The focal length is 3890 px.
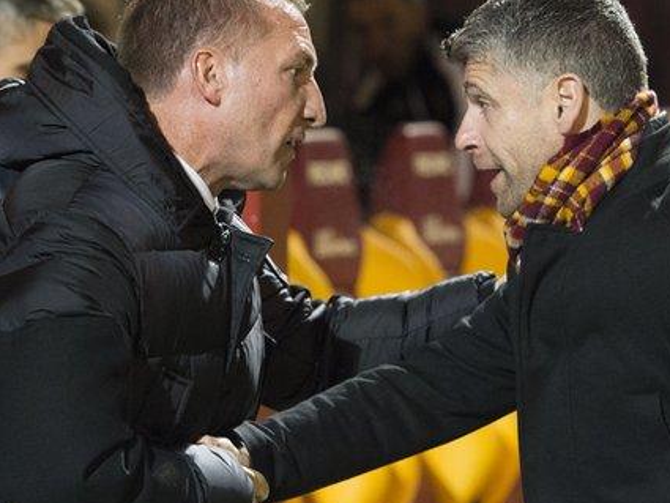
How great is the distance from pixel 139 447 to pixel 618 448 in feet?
2.15

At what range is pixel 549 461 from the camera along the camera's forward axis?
548cm

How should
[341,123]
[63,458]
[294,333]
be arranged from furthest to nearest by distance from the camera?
[341,123] > [294,333] > [63,458]

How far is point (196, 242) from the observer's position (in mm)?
5546

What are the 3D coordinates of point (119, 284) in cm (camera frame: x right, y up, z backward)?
(-29, -4, -522)

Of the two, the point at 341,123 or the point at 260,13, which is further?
the point at 341,123

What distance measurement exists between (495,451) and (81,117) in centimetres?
552

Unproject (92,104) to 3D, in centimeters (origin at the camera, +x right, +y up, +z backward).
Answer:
(-34, 20, -542)

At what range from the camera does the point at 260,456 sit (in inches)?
240

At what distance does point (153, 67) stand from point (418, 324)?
4.34ft

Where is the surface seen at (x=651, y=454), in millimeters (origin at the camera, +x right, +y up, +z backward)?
(429, -275, -5268)

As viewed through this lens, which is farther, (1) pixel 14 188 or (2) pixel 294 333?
(2) pixel 294 333

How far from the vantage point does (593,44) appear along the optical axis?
18.1 feet

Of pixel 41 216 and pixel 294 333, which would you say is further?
pixel 294 333

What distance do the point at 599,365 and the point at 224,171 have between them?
0.78m

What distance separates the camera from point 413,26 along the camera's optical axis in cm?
1470

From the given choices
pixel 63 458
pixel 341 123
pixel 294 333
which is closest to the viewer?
pixel 63 458

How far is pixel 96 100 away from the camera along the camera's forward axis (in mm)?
5415

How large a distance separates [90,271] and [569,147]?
76 centimetres

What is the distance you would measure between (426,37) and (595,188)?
31.6 ft

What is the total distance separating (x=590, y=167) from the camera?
17.9 ft

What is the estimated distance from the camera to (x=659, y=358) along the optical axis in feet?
17.1

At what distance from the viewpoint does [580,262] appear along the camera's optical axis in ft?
17.7
